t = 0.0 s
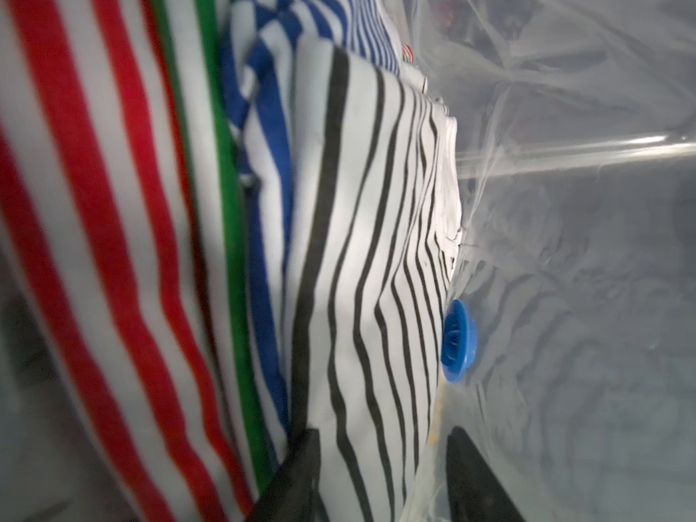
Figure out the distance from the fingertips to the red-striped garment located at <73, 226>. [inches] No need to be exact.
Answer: 3
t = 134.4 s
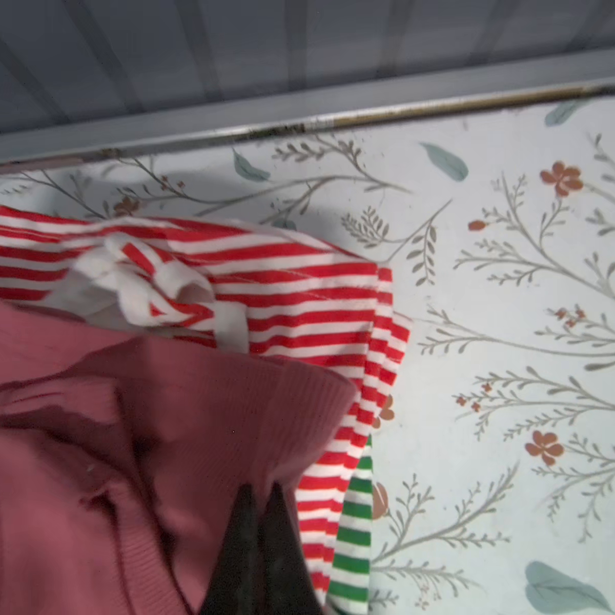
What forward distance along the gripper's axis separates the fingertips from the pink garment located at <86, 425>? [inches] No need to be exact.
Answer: 1
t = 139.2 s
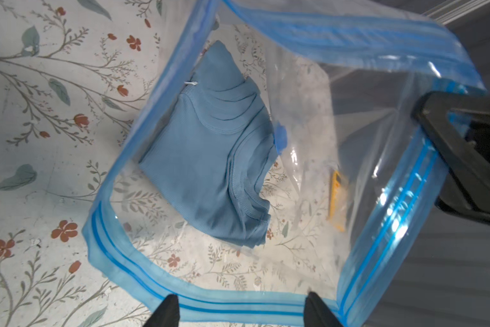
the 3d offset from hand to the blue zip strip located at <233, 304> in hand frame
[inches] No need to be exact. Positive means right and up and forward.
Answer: (0, -7, 5)
